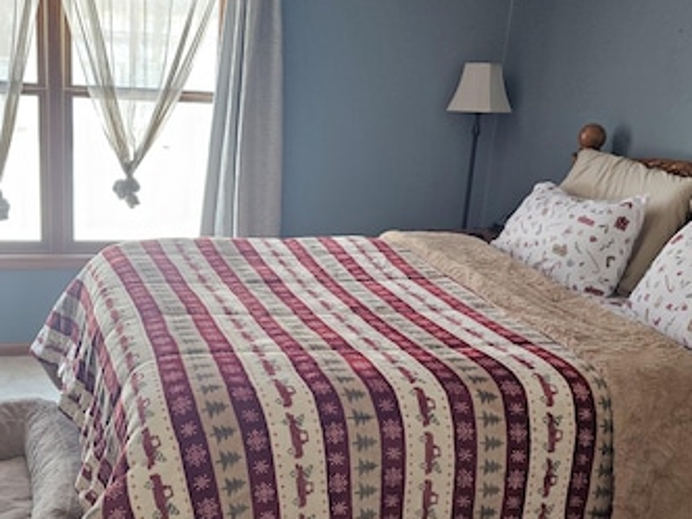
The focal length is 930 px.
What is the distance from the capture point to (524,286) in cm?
308

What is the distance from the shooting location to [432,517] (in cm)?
213

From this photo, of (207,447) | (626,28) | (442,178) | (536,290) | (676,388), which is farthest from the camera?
(442,178)

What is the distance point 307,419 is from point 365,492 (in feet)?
0.70

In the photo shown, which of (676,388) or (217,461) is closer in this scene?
(217,461)

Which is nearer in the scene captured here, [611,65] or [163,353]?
[163,353]

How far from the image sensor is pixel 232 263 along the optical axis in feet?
10.2

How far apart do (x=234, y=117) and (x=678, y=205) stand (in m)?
1.94

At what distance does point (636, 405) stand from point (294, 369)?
83 centimetres

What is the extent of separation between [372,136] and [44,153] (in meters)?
1.56

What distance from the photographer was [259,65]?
4.21 meters

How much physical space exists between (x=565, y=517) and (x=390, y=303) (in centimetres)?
87

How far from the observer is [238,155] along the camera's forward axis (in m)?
4.22

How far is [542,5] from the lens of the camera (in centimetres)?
445

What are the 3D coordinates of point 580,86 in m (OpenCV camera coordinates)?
(1.01, -0.75, 4.18)

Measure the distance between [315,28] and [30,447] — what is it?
7.95ft

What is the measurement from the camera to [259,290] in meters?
2.85

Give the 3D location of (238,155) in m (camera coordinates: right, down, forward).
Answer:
(-0.49, -0.47, 4.22)

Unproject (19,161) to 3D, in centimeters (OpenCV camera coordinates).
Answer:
(-147, -44, 410)

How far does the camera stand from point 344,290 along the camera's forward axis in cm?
296

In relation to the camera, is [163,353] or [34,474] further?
[34,474]

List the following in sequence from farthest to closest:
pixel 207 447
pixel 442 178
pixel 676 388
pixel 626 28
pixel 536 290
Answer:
1. pixel 442 178
2. pixel 626 28
3. pixel 536 290
4. pixel 676 388
5. pixel 207 447

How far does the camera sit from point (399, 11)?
14.7 ft
